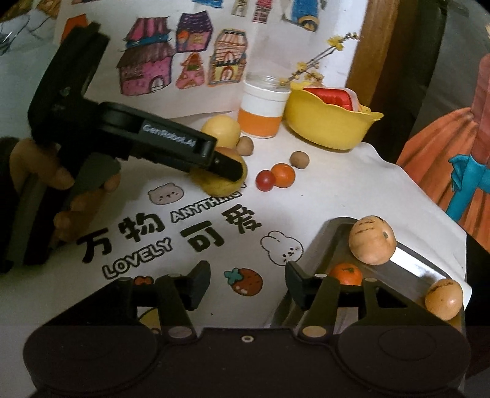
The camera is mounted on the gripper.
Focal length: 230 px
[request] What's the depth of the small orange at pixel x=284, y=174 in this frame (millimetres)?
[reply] 275 millimetres
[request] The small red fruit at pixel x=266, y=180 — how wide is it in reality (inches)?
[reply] 0.9 inches
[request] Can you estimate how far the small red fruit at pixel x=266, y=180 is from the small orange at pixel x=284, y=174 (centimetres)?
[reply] 2.7 centimetres
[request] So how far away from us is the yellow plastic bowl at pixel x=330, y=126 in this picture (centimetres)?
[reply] 36.6 centimetres
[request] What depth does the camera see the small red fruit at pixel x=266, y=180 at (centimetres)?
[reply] 26.6 centimetres
